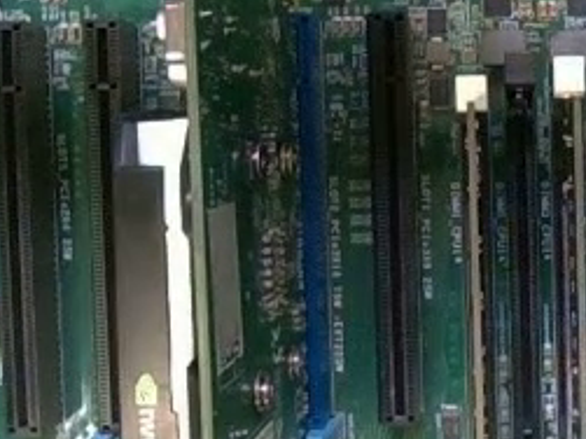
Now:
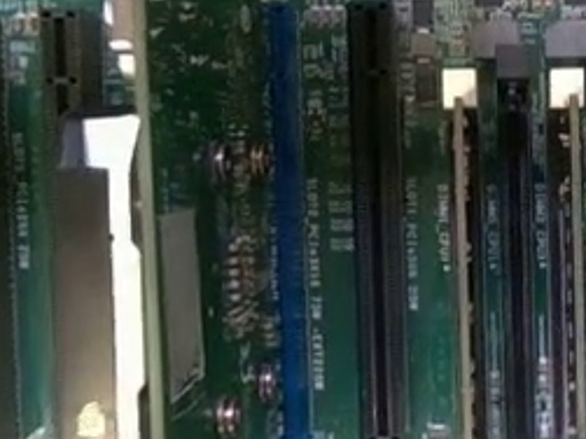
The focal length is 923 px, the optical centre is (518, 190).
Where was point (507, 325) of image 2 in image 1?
[515, 313]
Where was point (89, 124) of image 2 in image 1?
[142, 127]
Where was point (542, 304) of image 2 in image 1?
[547, 294]
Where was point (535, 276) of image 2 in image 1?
[540, 267]
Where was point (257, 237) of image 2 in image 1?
[286, 229]
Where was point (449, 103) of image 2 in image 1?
[461, 107]
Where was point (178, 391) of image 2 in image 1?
[223, 365]
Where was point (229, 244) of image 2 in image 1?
[263, 235]
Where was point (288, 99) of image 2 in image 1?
[312, 103]
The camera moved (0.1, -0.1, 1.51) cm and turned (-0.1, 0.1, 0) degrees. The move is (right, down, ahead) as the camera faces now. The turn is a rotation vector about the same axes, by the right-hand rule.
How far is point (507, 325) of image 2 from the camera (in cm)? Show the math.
Match in image 1: (515, 313)
Lens distortion: small
Without the rotation = (515, 313) rotated by (0.1, -0.1, 0) degrees = (513, 311)
Disparity in y = 311 − 325 = -14 px
Pixels from centre = 311 − 190 = 121 px
Depth = (focal length × move down − pixels from centre × move ahead) ÷ disparity = (923 × (-0.1) − 121 × 1.51) ÷ (-14) = (-92.3 − 182.71) ÷ (-14) = -275.01 ÷ (-14) = 19.6 cm
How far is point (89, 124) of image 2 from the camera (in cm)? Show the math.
Match in image 1: (142, 127)
Lens distortion: small
Without the rotation = (142, 127) rotated by (0.1, -0.1, 0) degrees = (140, 125)
Disparity in x = 140 − 89 = 51 px
Pixels from centre = 140 − 518 = -378 px
Depth = (focal length × move right − pixels from centre × move ahead) ÷ disparity = (923 × 0.1 − (-378) × 1.51) ÷ 51 = (92.3 − (-570.78)) ÷ 51 = 663.08 ÷ 51 = 13.0 cm
